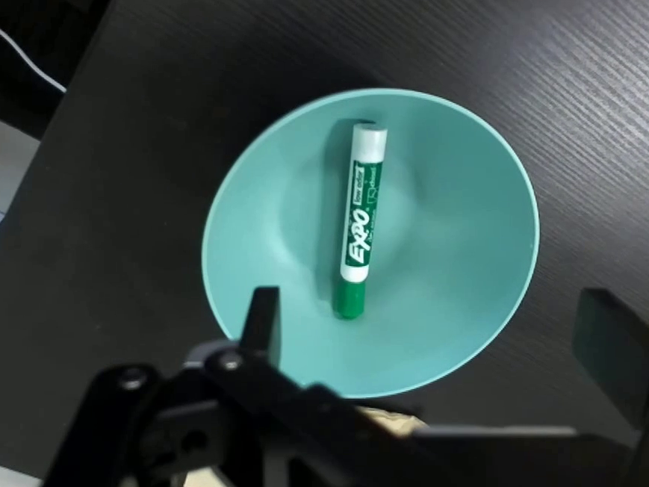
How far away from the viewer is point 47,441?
38.3cm

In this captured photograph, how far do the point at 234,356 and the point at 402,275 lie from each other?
0.248 metres

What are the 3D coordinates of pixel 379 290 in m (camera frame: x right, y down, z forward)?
(0.036, 0.031, 0.356)

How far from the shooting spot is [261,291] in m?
0.149

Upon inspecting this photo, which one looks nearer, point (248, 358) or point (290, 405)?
point (290, 405)

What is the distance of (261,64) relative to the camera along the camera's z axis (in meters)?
0.291

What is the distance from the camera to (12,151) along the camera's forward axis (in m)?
0.998

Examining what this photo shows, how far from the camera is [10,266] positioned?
32.1 centimetres

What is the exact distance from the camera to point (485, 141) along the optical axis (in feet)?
0.897

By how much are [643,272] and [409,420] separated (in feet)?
0.648

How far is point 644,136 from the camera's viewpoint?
1.109 ft

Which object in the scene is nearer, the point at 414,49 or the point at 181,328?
the point at 414,49

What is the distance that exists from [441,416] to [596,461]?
1.153ft

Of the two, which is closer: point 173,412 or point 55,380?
point 173,412

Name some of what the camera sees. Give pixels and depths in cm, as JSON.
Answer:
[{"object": "marker", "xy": [360, 218], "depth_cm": 31.6}, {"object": "blue bowl", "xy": [468, 237], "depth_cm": 33.0}]

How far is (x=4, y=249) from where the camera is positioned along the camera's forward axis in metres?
0.316

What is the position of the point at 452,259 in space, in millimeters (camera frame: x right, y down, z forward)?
(79, 10, 339)
